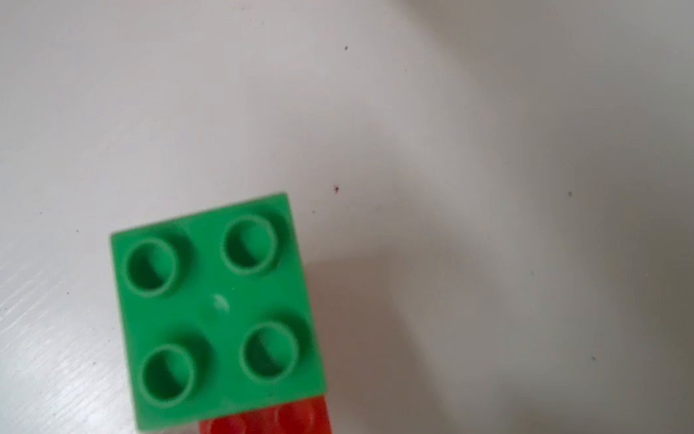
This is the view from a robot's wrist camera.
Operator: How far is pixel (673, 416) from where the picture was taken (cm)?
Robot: Roughly 17.3 centimeters
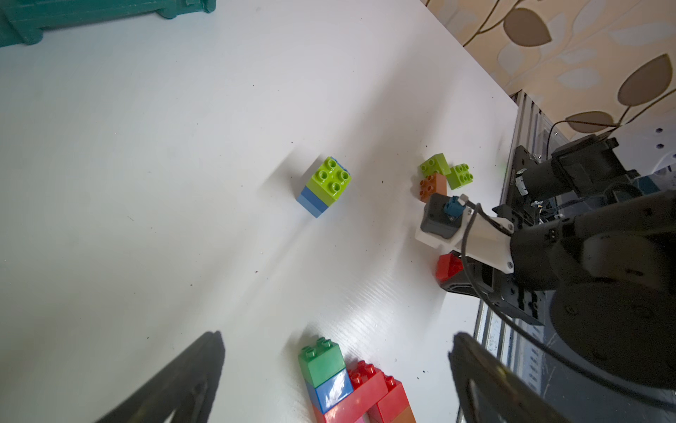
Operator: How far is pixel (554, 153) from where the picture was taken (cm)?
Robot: Roughly 40.2 centimeters
